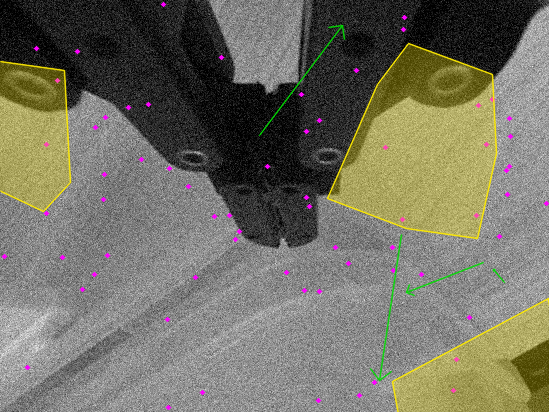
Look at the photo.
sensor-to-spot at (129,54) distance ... 5.4 centimetres
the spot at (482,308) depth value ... 31.8 centimetres
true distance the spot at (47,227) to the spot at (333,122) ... 23.6 centimetres
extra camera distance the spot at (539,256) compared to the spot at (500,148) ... 6.1 centimetres
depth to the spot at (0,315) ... 15.8 centimetres
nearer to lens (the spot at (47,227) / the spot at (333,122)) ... The spot at (333,122)
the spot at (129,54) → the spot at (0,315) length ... 15.1 centimetres
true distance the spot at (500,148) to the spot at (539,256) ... 12.2 centimetres
